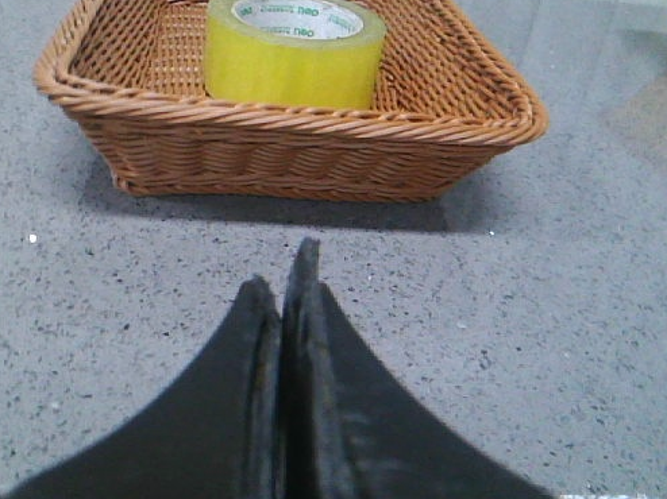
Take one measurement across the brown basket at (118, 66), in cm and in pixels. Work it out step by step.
Real size ≈ 24.4 cm
Edge pixels: (40, 58), (515, 70)
Apparent size = √((515 - 40)² + (70 - 58)²) = 475 px
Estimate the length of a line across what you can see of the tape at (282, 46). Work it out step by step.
Real size ≈ 10.5 cm
Edge pixels: (205, 41), (381, 52)
Apparent size = √((381 - 205)² + (52 - 41)²) = 176 px
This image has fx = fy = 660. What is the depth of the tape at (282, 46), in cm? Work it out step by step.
Depth = focal length · real size / apparent size = 660 · 10.5 / 176 = 39.4 cm
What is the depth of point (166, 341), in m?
0.255
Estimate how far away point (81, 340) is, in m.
0.252
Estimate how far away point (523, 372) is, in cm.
26.3
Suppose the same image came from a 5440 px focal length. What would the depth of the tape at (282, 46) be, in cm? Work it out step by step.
Depth = focal length · real size / apparent size = 5440 · 10.5 / 176 = 324.5 cm
